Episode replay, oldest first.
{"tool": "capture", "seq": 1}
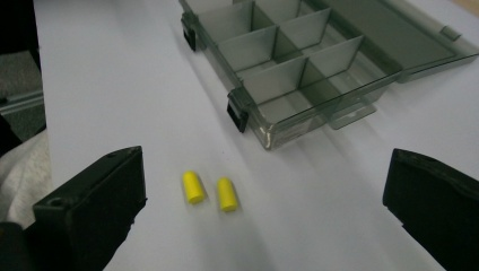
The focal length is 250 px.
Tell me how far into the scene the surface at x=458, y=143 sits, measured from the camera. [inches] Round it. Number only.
8
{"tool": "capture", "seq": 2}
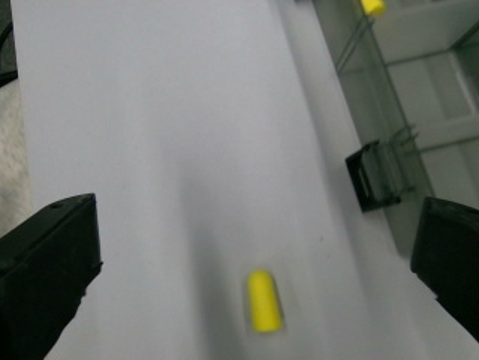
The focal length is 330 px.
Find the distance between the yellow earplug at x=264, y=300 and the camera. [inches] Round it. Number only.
5
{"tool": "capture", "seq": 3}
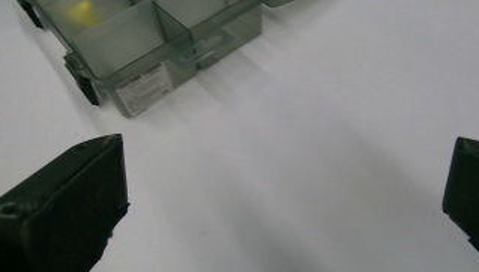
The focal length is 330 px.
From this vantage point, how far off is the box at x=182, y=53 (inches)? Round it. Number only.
8
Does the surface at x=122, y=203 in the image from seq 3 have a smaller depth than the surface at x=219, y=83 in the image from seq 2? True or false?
True.
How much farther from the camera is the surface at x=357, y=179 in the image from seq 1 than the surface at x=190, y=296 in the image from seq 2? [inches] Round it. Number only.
2
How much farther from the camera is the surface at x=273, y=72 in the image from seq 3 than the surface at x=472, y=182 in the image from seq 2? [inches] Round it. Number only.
3
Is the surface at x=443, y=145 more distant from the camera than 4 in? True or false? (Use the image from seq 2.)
True.
